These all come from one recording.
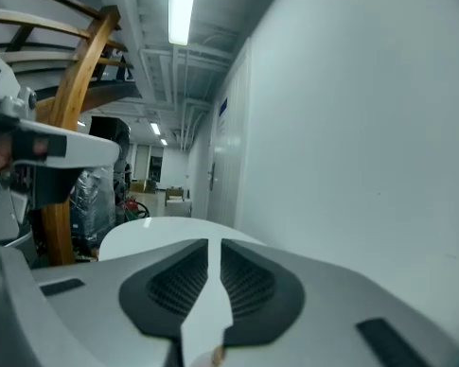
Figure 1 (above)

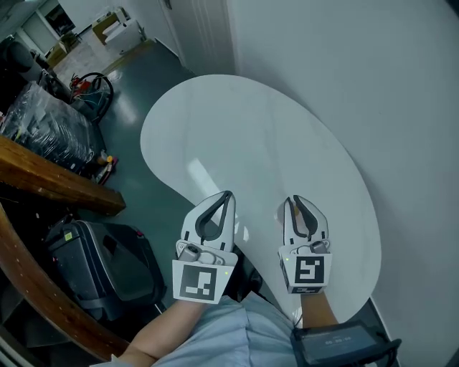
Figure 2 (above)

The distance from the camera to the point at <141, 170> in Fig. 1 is 3.3 meters.
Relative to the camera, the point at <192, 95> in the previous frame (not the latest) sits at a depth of 1.9 meters.
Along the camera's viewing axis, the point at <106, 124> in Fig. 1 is 1.2 meters out.
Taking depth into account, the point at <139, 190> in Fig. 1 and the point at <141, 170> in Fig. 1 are 0.6 meters apart.
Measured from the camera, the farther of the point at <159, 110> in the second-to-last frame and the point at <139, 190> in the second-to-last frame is the point at <139, 190> in the second-to-last frame.
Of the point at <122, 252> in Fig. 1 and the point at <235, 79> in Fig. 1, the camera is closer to the point at <122, 252> in Fig. 1.
